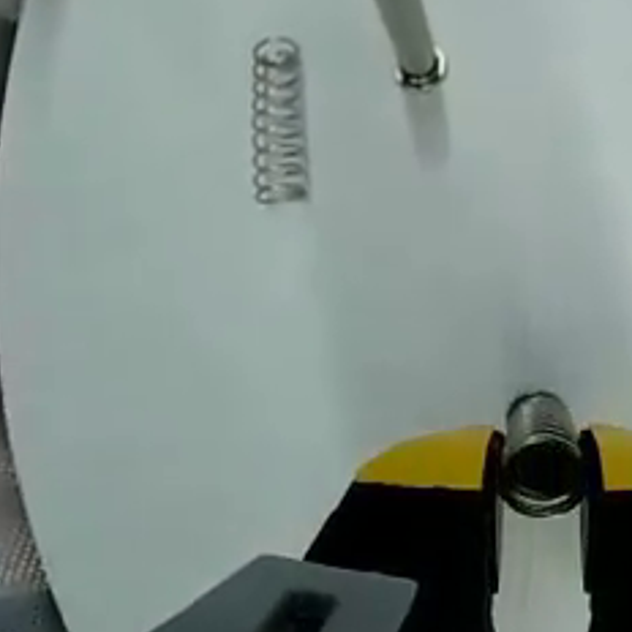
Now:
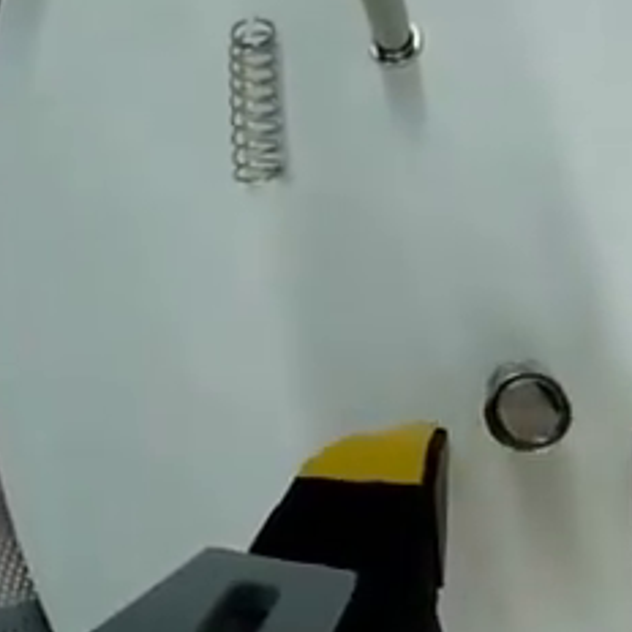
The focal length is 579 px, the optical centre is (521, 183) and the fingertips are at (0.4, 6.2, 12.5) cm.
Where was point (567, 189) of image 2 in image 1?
[593, 214]
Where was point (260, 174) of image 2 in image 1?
[282, 196]
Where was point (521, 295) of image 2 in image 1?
[549, 314]
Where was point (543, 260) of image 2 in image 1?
[570, 278]
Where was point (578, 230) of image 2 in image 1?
[605, 253]
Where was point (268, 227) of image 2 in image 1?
[291, 245]
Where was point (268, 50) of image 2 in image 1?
[291, 69]
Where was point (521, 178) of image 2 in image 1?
[546, 204]
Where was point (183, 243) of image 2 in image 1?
[206, 260]
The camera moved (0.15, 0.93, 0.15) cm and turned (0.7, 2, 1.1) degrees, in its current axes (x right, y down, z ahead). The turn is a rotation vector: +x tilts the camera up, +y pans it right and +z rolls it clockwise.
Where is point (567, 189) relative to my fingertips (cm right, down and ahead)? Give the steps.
In image 1: (593, 214)
Lens distortion: small
Without the rotation = (593, 214) rotated by (-0.7, -2, -1.1) degrees = (573, 220)
Shift in y = 220 − 189 = 31 px
Pixels from centre = 220 − 183 = 37 px
Depth = (focal length × move down − pixels from centre × move ahead) ÷ shift = (579 × 0.93 − 37 × 0.15) ÷ 31 = (538.47 − 5.55) ÷ 31 = 532.92 ÷ 31 = 17.2 cm
Right of the camera = (x − centre x) × depth ÷ focal length = (567 − 521) × 17.2 ÷ 579 = 1.4 cm
Down from the camera = (y − centre y) × depth ÷ focal length = (189 − 183) × 17.2 ÷ 579 = 0.2 cm
From the fingertips = (right, down, depth) − fingertips = (1.4, 0.2, 17.2) − (0.4, 6.2, 12.5) = (1.0, -6.0, 4.7) cm
Between the fingers? no
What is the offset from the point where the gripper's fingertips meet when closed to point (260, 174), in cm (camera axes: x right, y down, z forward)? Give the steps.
In image 1: (282, 196)
Lens distortion: too large to triangulate
Depth ≈ 16.5 cm
Right of the camera ≈ -8.0 cm
Down from the camera ≈ -0.3 cm
From the fingertips = (right, down, depth) − fingertips = (-8.0, -0.3, 16.5) − (0.4, 6.2, 12.5) = (-8.4, -6.5, 4.0) cm
Between the fingers? no
